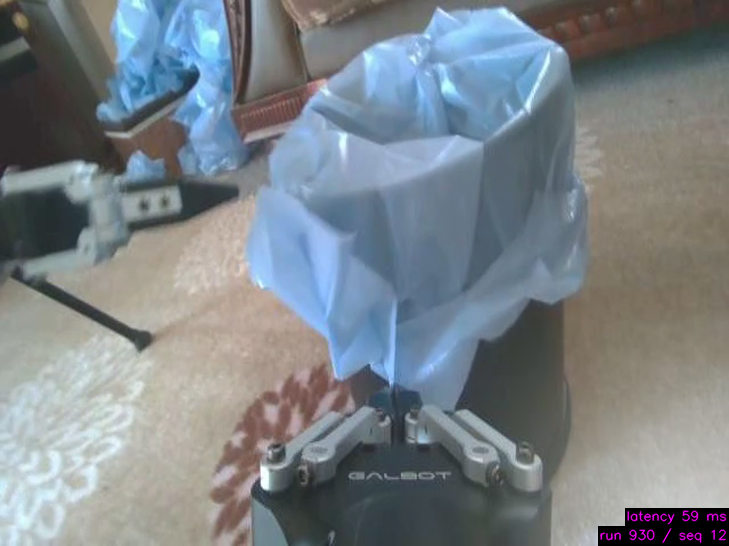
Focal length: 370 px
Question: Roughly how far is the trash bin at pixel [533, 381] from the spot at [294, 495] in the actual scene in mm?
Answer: Approx. 241 millimeters

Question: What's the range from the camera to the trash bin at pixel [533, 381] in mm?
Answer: Approx. 297 millimeters

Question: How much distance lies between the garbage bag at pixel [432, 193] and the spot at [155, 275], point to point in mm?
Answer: Approx. 903 millimeters

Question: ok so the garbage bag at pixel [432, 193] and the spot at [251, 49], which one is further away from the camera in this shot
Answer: The spot at [251, 49]

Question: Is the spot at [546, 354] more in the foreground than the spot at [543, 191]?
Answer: No

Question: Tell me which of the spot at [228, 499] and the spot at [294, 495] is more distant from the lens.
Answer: The spot at [228, 499]

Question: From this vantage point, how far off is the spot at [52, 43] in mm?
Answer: Approx. 1685 millimeters

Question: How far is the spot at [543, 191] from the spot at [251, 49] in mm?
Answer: Approx. 919 millimeters

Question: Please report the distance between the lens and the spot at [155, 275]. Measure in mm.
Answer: Approx. 905 millimeters

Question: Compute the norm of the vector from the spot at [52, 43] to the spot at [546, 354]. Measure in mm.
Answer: Approx. 2275 millimeters

